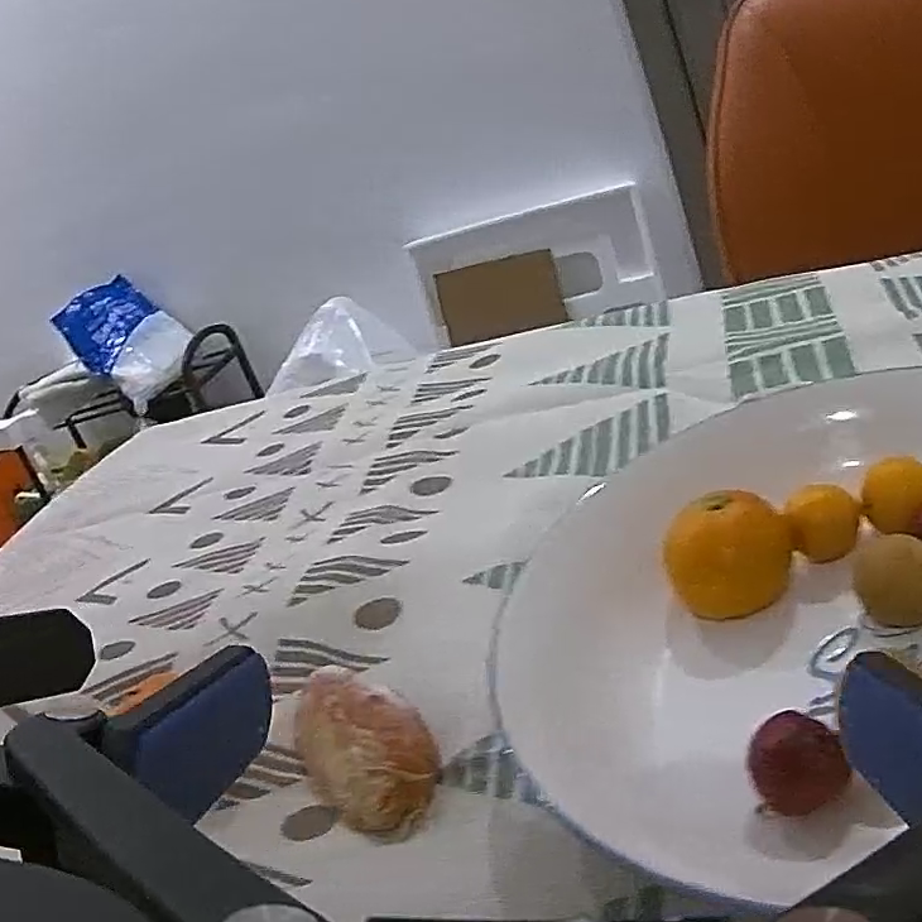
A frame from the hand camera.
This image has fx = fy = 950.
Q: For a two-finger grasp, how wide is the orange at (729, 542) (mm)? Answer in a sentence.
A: The span of the orange at (729, 542) from edge to edge is 37mm.
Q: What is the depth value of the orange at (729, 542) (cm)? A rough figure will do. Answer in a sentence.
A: The depth of the orange at (729, 542) is 26cm.
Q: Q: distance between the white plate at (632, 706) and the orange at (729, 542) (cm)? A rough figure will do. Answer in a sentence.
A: The distance separating the white plate at (632, 706) and the orange at (729, 542) is roughly 5cm.
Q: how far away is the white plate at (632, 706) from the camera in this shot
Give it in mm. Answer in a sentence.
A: The white plate at (632, 706) appears at a camera distance of 248mm.
